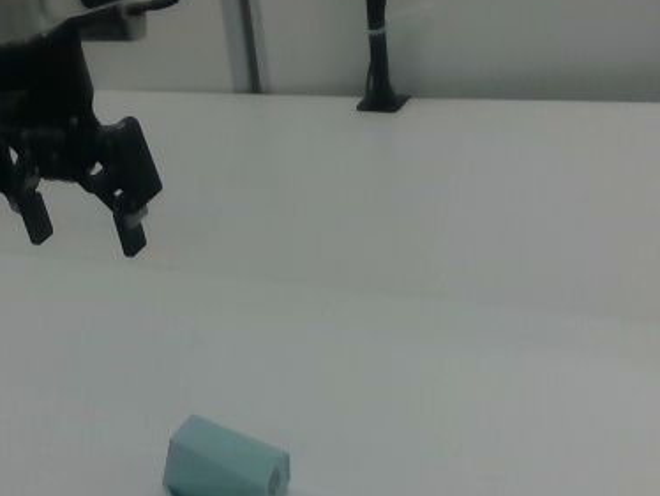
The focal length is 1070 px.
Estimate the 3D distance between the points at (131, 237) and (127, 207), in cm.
2.6
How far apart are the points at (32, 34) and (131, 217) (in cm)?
14.6
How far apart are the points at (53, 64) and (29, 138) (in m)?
0.072
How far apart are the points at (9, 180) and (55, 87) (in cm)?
11.2
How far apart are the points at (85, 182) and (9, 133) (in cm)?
7.2
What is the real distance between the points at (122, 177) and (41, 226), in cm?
12.1
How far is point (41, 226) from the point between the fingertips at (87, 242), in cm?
4.4
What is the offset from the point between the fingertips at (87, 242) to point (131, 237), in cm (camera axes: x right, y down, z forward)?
3.7, 0.0, -3.8
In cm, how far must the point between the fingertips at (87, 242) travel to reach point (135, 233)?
5.8
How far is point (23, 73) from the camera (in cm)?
70.7
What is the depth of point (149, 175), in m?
0.755
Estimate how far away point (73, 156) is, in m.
0.751
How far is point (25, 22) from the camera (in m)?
0.684
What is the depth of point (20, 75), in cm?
70.7
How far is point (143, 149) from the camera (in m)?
0.745
